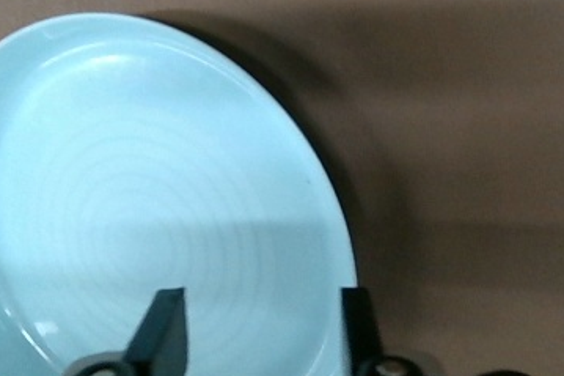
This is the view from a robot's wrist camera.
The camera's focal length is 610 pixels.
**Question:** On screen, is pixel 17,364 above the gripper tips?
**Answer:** No.

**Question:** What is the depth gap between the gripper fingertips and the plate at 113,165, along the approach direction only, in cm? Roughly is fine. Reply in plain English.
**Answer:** The forward offset of the plate at 113,165 from the gripper's fingertips along the approach axis is 8 cm.

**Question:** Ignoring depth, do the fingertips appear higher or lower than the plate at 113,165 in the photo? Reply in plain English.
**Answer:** The fingertips are lower in the photo.

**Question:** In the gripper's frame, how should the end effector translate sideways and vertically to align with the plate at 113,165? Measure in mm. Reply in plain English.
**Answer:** Aligning the claw with the plate at 113,165 in the gripper frame takes 63 mm left and 24 mm up.

